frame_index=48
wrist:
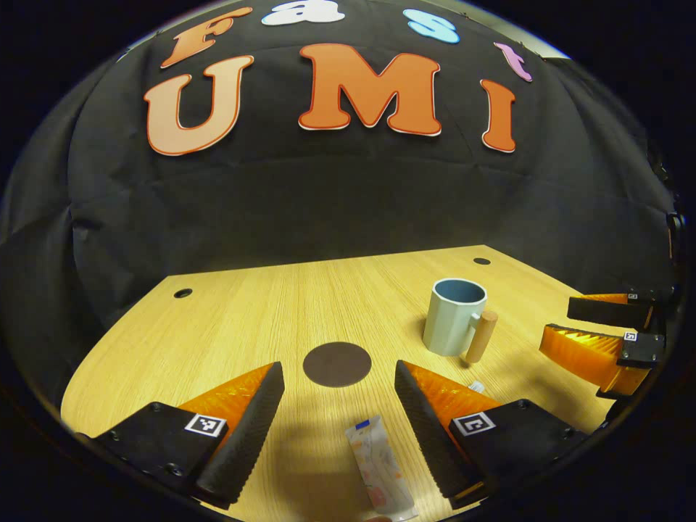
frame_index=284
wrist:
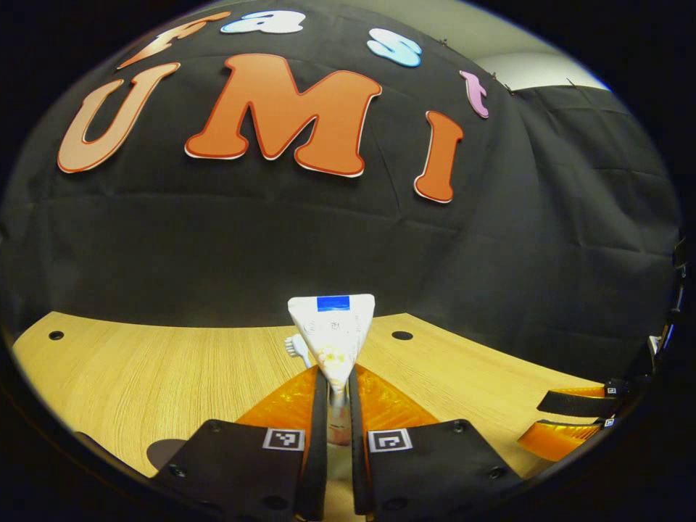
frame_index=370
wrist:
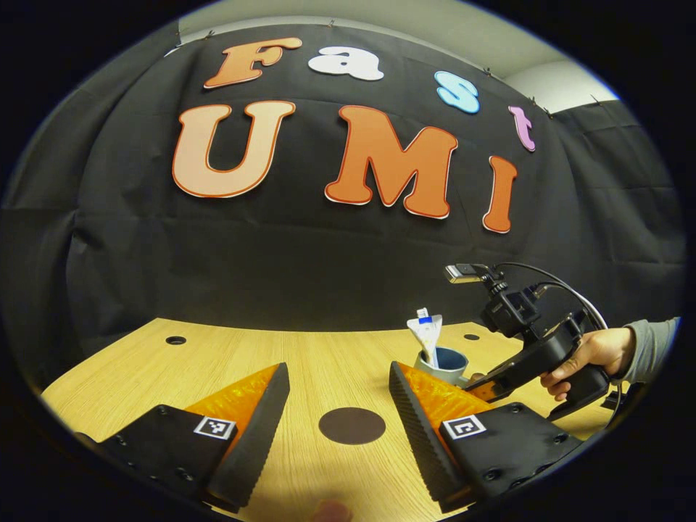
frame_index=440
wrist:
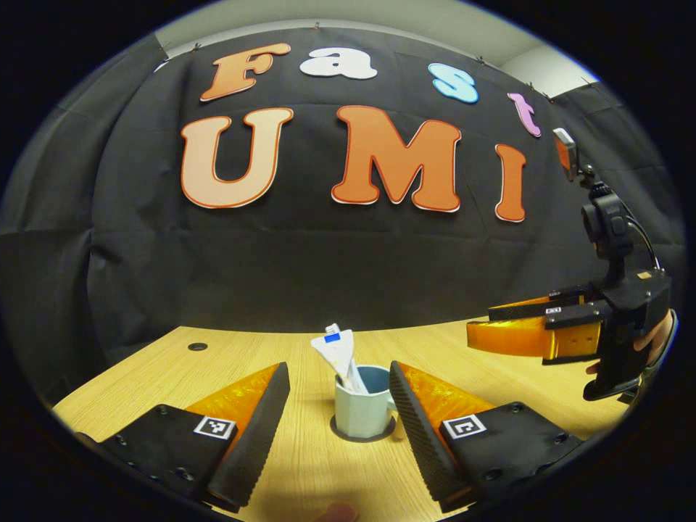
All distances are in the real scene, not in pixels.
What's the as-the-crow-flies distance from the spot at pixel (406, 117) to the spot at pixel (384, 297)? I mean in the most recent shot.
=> About 613 millimetres apart.
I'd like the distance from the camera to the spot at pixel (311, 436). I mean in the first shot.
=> Somewhere near 158 millimetres.
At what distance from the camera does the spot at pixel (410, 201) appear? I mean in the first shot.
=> 590 millimetres or so.
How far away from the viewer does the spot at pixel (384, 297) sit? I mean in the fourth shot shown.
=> I'd say 663 millimetres.
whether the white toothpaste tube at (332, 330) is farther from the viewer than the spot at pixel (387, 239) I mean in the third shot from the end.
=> no
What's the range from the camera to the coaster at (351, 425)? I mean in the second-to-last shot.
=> Roughly 274 millimetres from the viewpoint.
